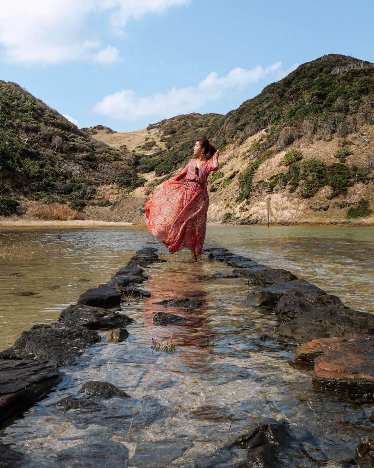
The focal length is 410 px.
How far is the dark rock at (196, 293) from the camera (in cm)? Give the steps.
Edge pixels: (186, 293), (207, 293)
True size ≈ 31.9 cm
Size in the image = 207 − 186 = 21 px
Distance = focal length × true size / size in the image = 410 × 31.9 / 21 = 622.8 cm
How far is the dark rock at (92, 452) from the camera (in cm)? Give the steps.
Edge pixels: (57, 453), (128, 453)
True size ≈ 36.4 cm
Size in the image = 128 − 57 = 71 px
Distance = focal length × true size / size in the image = 410 × 36.4 / 71 = 210.2 cm
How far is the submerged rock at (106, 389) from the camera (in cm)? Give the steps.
Edge pixels: (80, 388), (129, 396)
True size ≈ 33.7 cm
Size in the image = √((129 − 80)² + (396 − 388)²) = 50 px
Distance = focal length × true size / size in the image = 410 × 33.7 / 50 = 276.3 cm
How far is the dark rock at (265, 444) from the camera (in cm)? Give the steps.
Edge pixels: (233, 443), (289, 443)
True size ≈ 29.8 cm
Size in the image = 289 − 233 = 56 px
Distance = focal length × true size / size in the image = 410 × 29.8 / 56 = 218.2 cm
